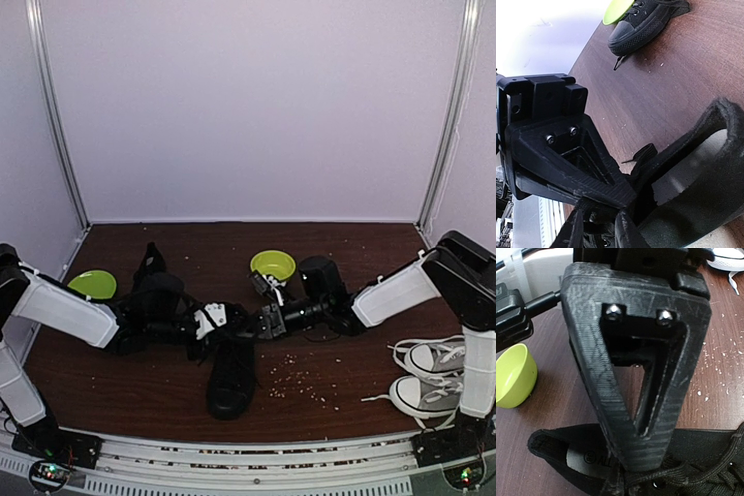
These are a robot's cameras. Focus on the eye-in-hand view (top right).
Please estimate how far the green bowl at (x=619, y=10) lies ahead of the gripper tips along its pointing axis. I need it in millimeters. A rough figure will do. Answer in JSON. -> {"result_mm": 396}
Is the green bowl at (x=619, y=10) on the gripper's right or left side? Answer in JSON. -> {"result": "right"}
